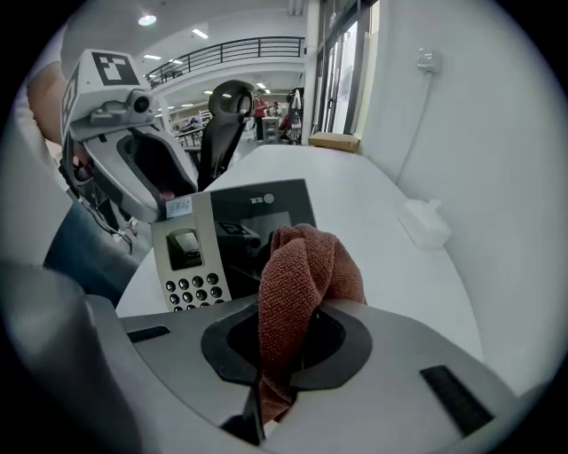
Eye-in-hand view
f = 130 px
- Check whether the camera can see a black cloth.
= no
